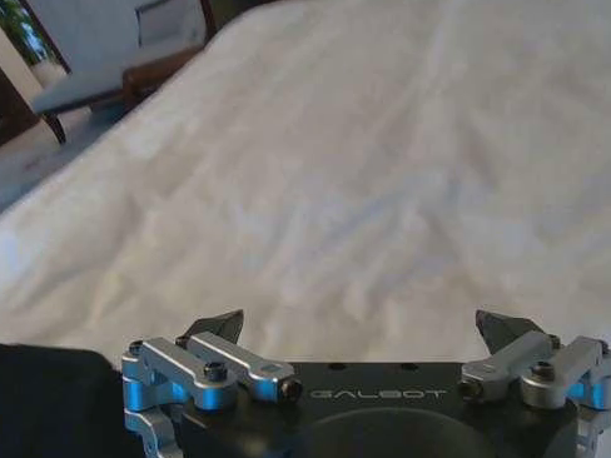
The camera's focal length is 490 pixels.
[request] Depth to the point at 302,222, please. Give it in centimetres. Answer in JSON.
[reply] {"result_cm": 46}
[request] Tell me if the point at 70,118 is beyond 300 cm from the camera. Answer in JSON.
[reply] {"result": true}
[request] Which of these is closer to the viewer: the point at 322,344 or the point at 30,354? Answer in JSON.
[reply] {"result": "point at 322,344"}
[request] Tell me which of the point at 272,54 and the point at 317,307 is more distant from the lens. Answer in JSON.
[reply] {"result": "point at 272,54"}
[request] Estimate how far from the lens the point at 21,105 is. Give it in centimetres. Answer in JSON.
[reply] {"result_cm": 467}
